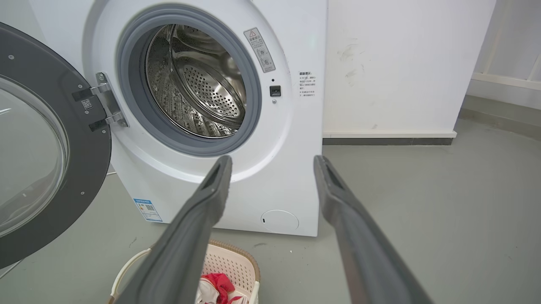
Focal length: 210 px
- Roughly how far is the surface at x=143, y=20 from the surface at x=90, y=263 in the actual scene? No need to be exact.
- 30 in
- Roughly how far is the surface at x=219, y=74 from the surface at x=61, y=112 in the actual scene? No need to be exact.
- 20 in
- Roughly how far is the surface at x=356, y=23 from the surface at x=54, y=47 in the actual scene? No need to be exact.
- 37 in
- How far from the camera would you say the surface at x=356, y=23 is? No need to be exact.
- 32 in
- i need the depth for the surface at x=410, y=60
No need to be exact.
- 34 in
- Camera distance of the surface at x=61, y=112? No need to be exact.
- 16 in
- please estimate depth for the surface at x=54, y=47
No need to be exact.
- 17 in
